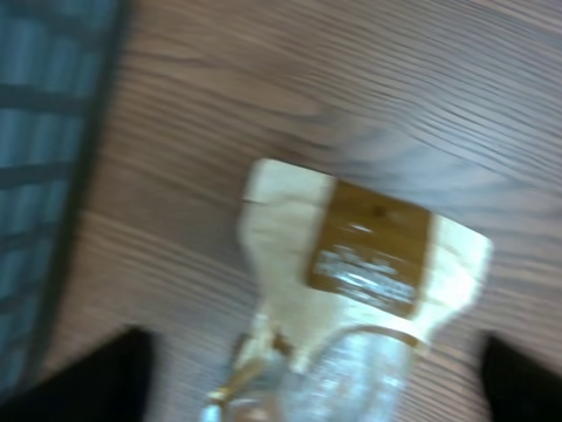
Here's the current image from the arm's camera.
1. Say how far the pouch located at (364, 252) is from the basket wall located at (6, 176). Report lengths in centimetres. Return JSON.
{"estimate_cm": 17.5}
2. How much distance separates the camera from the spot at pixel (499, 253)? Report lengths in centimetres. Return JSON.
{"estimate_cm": 23.7}
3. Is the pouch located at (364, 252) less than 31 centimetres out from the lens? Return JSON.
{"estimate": true}
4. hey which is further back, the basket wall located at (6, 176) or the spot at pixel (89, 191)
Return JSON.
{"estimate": "spot at pixel (89, 191)"}
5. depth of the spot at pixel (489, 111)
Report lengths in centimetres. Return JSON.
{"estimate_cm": 22.7}
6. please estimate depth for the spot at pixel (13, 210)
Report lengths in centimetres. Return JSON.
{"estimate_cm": 19.0}
